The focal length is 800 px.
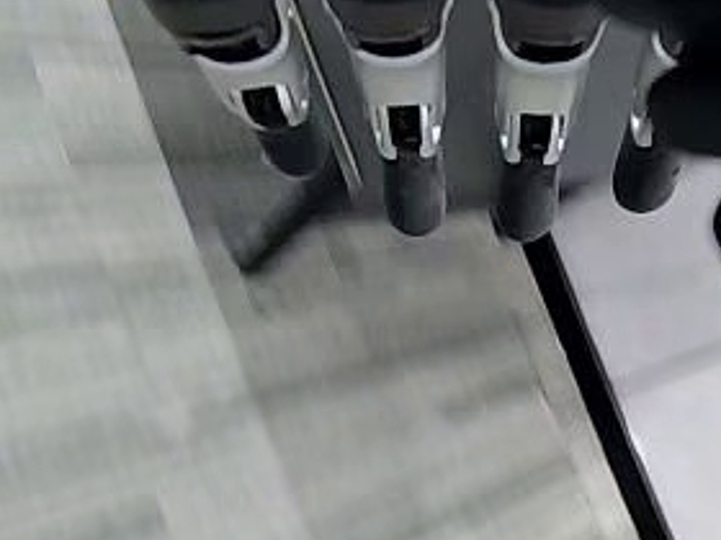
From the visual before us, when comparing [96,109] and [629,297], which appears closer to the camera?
[96,109]

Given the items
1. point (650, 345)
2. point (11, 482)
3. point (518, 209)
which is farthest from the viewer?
point (650, 345)

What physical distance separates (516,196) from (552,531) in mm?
805

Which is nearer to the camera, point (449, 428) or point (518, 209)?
point (518, 209)

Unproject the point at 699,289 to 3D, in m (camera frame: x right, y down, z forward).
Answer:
(0.390, 0.020, 0.880)

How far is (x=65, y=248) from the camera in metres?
0.71

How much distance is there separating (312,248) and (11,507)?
36.4 cm

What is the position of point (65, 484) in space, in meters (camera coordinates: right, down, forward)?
(-0.215, 0.162, 0.640)

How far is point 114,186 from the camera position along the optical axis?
0.76 m

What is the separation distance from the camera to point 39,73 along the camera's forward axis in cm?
76.1

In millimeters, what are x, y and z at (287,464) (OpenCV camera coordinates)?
(-64, 178, 744)

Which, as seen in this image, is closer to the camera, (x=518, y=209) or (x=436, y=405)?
(x=518, y=209)

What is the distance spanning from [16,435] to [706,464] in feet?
2.33

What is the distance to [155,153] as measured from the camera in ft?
2.60

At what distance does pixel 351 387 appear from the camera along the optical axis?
0.81 m

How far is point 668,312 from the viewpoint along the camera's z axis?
91.4 cm

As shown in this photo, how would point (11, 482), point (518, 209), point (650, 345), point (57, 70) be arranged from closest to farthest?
point (518, 209) < point (11, 482) < point (57, 70) < point (650, 345)

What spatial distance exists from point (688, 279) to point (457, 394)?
0.992 feet

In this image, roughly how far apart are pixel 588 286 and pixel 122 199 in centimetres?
55.8

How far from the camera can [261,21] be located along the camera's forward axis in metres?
0.13

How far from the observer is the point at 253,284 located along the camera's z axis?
0.80 m

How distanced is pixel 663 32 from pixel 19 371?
0.66 meters

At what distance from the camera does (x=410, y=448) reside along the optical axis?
0.83m
